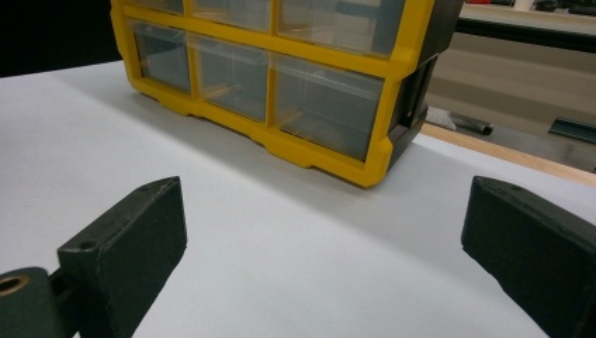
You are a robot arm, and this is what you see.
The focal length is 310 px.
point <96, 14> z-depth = 67.8 centimetres
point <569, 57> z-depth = 101.8 centimetres
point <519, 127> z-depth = 119.5 centimetres
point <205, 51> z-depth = 35.1 centimetres
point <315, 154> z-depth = 30.2 centimetres
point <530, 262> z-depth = 7.3 centimetres
